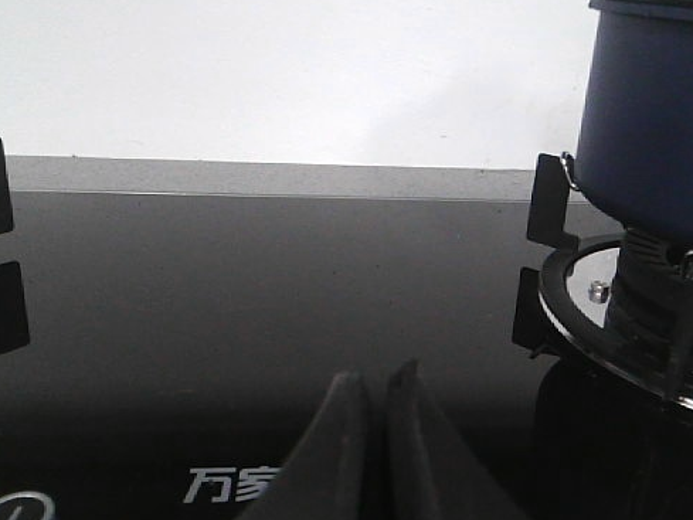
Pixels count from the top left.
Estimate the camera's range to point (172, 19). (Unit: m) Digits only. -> 0.504
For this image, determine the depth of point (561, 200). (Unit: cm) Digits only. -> 36.2
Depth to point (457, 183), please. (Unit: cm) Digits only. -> 52.0
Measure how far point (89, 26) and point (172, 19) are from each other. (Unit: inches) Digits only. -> 2.3
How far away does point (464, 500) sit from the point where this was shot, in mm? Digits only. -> 77
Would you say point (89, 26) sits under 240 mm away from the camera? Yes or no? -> No
